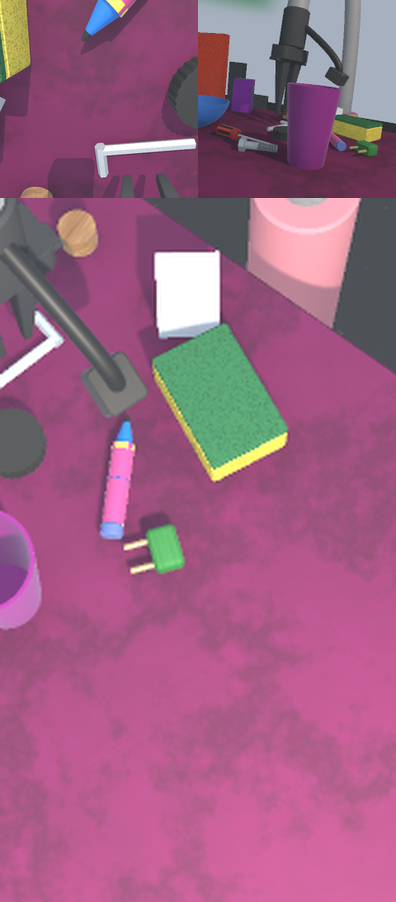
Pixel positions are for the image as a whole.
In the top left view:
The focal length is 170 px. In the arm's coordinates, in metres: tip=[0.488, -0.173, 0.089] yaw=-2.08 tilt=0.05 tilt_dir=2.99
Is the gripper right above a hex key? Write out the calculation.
Hex key: at (137, 148)
Where the gripper would land: (137, 150)
Error right in the image: about -0.002 m
Error up in the image: about 0.009 m
Image right, in the arm's axes = (cos(yaw), sin(yaw)) = (cos(-2.08), sin(-2.08)) = (-0.487, -0.873)
Image up, in the arm's axes = (-sin(yaw), cos(yaw)) = (0.873, -0.487)
Move = error right * image right + error up * image up = -0.002 * (-0.487, -0.873) + 0.009 * (0.873, -0.487) = (0.009, -0.003) m
Target = tip + move = (0.488, -0.173) + (0.009, -0.003) = (0.497, -0.176) m
Distance to move = sqrt(0.009^2 + (-0.003)^2) = 0.009 m
Lined up (within 0.02 m)? 0.009 < 0.02, so yes
